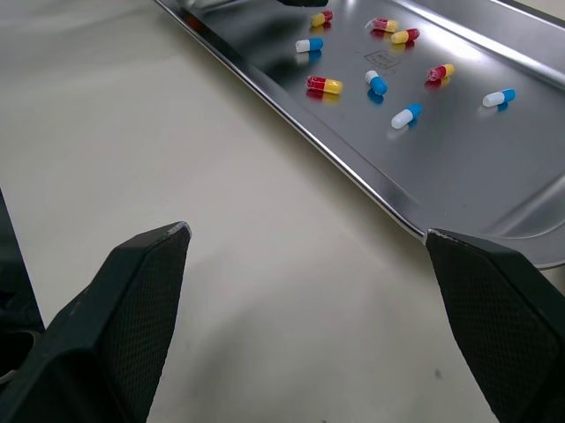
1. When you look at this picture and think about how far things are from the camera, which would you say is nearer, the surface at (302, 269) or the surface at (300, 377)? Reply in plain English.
That would be the surface at (300, 377).
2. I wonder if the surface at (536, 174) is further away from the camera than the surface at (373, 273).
yes
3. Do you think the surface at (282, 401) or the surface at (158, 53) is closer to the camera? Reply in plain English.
the surface at (282, 401)
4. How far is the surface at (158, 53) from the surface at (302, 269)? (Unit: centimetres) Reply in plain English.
I'd say 18.6 cm.
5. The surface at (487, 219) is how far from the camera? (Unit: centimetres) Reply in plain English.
About 14.6 cm.
